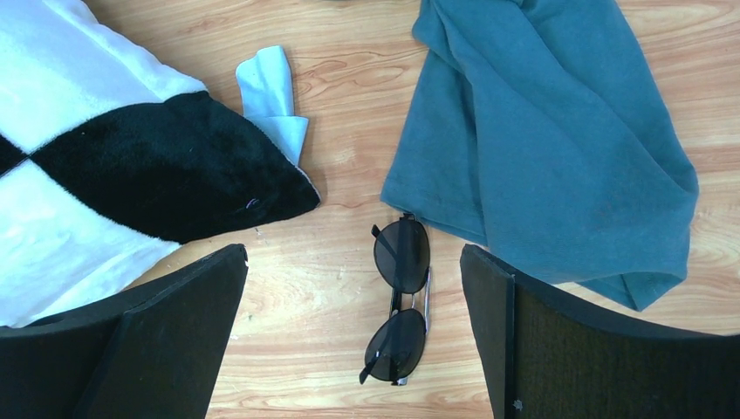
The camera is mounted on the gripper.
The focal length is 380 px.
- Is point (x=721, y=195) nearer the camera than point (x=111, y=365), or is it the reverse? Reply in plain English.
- Point (x=111, y=365) is closer.
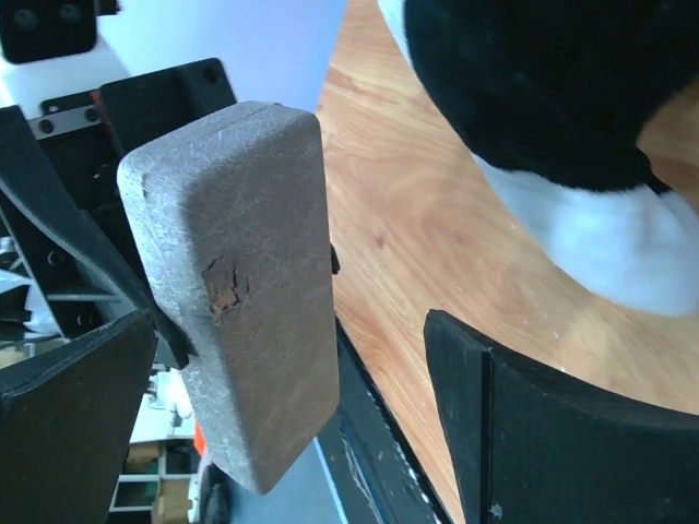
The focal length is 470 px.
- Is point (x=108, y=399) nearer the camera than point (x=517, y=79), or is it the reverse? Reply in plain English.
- Point (x=108, y=399) is closer.
